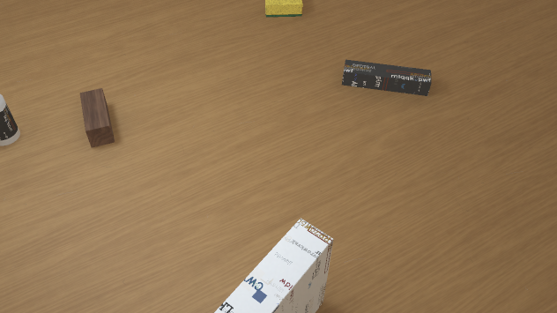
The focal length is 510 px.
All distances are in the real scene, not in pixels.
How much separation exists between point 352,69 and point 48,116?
0.676 m

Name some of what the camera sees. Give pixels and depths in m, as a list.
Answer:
- block (96, 117): 1.016 m
- sponge (283, 4): 1.333 m
- box (387, 78): 1.132 m

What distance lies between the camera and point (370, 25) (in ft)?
4.392

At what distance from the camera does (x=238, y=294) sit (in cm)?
62.3

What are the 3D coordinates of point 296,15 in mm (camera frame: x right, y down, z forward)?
(49, -379, 1359)

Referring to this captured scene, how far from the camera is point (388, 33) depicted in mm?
1312

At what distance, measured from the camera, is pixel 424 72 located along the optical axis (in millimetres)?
1143

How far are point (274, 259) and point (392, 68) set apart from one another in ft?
2.136

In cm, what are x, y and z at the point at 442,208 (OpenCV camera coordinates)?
(29.8, 9.4, 94.0)

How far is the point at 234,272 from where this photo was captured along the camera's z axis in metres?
0.844

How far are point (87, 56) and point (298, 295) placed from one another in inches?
33.85

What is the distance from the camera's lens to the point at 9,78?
1173mm

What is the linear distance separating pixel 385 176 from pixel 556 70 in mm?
563

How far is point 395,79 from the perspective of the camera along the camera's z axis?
1.132m

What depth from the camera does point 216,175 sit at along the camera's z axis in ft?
3.224
